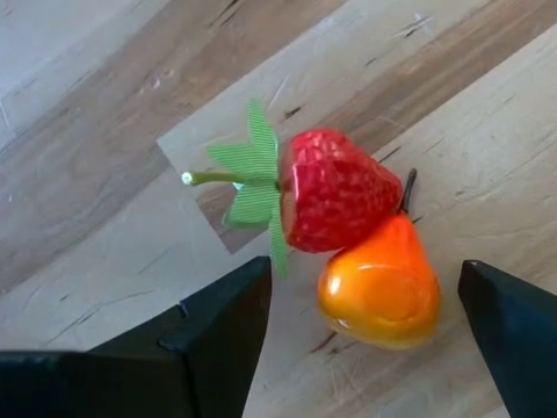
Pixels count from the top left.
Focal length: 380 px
[request] Panning which way, left or right, would carry the orange pear out of view before it ever reaches the centre?
A. right
B. left
[reply] B
[request] Which side should I shove the orange pear from, right or left, so it slides out of the frame across the more distant side edge?
A. left
B. right
[reply] B
